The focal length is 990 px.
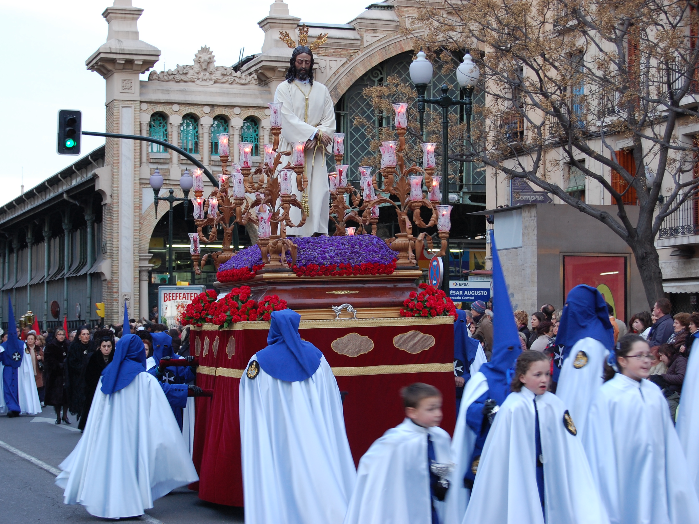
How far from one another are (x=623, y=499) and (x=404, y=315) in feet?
11.1

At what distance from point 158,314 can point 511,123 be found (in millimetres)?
9357

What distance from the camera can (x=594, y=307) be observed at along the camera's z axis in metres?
7.49

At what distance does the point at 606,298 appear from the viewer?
18.1m

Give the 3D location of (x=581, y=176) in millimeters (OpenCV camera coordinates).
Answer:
(6208, -2285, 26629)

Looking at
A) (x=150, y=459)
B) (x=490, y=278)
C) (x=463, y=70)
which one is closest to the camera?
(x=150, y=459)

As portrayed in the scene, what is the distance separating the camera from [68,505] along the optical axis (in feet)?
31.2

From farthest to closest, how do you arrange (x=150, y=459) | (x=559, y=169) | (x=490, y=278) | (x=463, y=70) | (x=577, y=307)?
(x=559, y=169) > (x=490, y=278) > (x=463, y=70) > (x=150, y=459) > (x=577, y=307)

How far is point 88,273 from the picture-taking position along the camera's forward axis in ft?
123

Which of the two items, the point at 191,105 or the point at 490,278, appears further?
the point at 191,105

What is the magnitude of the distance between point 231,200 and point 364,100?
2896 cm

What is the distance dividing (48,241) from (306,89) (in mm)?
36800

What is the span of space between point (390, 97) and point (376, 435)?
72.5ft

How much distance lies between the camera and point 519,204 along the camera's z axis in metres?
20.9

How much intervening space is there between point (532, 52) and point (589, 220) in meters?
3.99

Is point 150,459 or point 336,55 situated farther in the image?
point 336,55

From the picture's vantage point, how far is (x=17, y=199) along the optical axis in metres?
50.4

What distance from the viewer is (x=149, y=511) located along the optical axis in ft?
30.5

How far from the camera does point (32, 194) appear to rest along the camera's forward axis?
4850cm

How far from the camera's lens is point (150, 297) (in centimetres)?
3658

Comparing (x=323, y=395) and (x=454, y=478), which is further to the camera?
(x=323, y=395)

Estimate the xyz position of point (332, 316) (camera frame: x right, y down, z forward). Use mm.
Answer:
(-156, 516, 9382)

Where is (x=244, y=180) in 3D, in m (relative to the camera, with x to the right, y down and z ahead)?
(-1.07, -0.83, 10.16)
